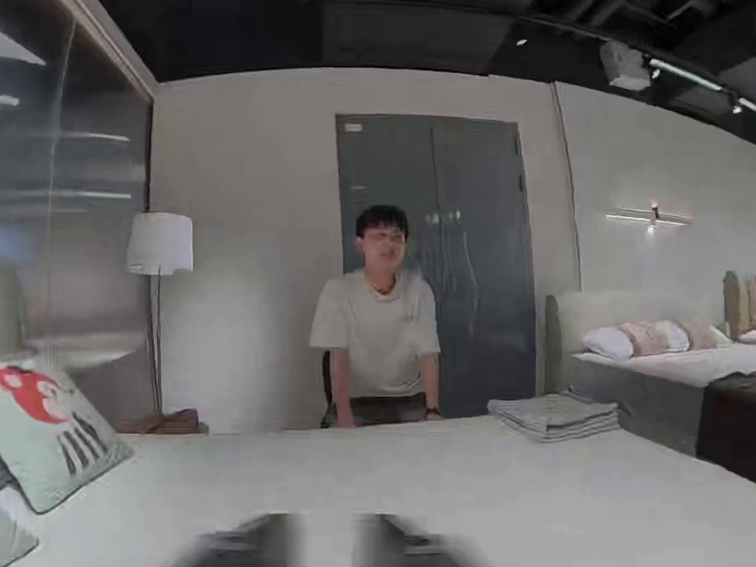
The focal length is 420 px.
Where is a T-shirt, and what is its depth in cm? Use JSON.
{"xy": [385, 330], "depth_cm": 147.6}
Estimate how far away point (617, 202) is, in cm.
287.2
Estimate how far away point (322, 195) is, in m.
2.765
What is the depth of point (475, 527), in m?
0.634
